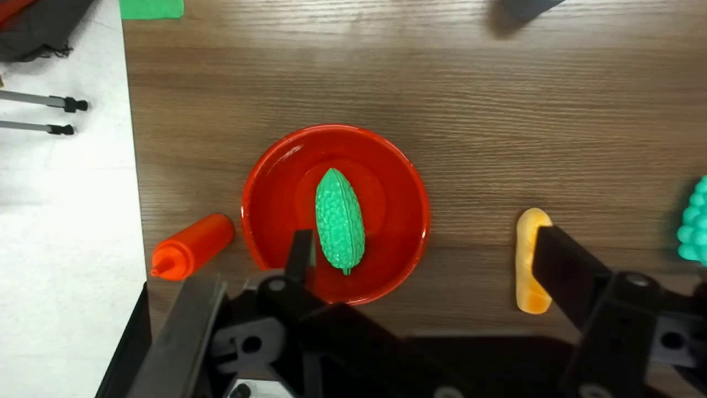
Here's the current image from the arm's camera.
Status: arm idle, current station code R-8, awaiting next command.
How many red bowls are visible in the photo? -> One red bowl
How far is the bowl at <399, 208> located from point <583, 196>? -> approx 16.9 centimetres
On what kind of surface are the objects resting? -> The objects are resting on a brown surface with a wood-grain appearance.
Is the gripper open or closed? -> The gripper is open.
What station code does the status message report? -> R-8
